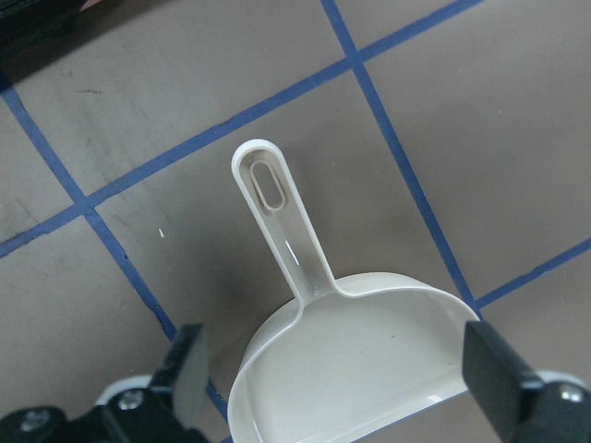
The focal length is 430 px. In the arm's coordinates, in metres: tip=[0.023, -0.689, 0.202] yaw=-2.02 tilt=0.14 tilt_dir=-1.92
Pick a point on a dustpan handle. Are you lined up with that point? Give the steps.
Dustpan handle: pixel (259, 166)
Going straight down, the gripper lands at: (288, 221)
Offset right in the picture ≈ -0.022 m
Offset up in the picture ≈ 0.045 m
Picture right, in the arm's axes = (cos(yaw), sin(yaw)) = (cos(-2.02), sin(-2.02)) = (-0.434, -0.901)
Picture up, in the arm's axes = (-sin(yaw), cos(yaw)) = (0.901, -0.434)
Move = offset right * picture right + offset up * picture up = -0.022 * (-0.434, -0.901) + 0.045 * (0.901, -0.434) = (0.050, 0.000) m
New position = tip + move = (0.023, -0.689) + (0.050, 0.000) = (0.073, -0.689) m
Distance to move = sqrt(0.050^2 + 0.000^2) = 0.050 m
Lined up (within 0.02 m)? 0.050 >= 0.02, so no
